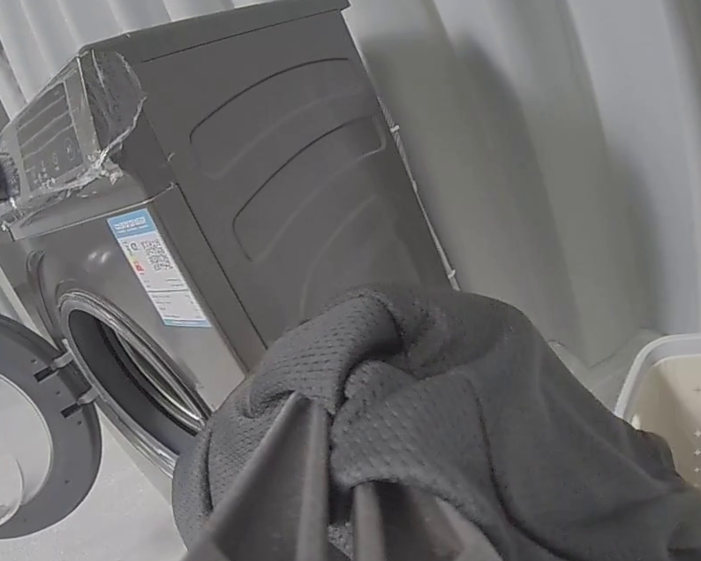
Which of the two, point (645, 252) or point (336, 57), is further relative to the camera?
point (645, 252)

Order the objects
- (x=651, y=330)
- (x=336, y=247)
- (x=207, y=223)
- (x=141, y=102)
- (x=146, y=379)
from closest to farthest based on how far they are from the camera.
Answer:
(x=141, y=102), (x=207, y=223), (x=336, y=247), (x=146, y=379), (x=651, y=330)

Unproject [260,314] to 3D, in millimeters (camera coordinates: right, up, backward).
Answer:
(-76, -30, -401)

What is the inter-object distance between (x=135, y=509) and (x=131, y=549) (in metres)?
0.12

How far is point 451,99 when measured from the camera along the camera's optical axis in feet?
2.48

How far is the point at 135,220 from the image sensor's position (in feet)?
1.11

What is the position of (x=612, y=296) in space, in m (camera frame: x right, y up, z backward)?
(0.501, -0.051, -0.839)

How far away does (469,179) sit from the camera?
0.82 meters

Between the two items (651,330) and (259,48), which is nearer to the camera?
(259,48)

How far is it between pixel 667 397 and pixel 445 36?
63.7cm

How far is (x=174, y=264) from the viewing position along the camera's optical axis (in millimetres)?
345

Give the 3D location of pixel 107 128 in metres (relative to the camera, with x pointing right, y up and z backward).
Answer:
(-0.177, 0.102, -0.293)

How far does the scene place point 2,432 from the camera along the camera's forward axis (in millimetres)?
650

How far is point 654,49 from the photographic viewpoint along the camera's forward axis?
0.53 meters

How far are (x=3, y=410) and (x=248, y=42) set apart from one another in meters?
0.70

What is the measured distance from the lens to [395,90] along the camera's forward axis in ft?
2.40

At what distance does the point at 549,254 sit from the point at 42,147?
0.80 metres

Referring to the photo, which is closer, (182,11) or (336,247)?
(336,247)

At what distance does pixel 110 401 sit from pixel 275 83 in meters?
0.58

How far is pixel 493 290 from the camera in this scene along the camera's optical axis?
0.92m

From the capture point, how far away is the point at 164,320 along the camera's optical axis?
15.99 inches

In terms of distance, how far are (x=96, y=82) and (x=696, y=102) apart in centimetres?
75.4

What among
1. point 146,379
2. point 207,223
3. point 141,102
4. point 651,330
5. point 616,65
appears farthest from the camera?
point 651,330
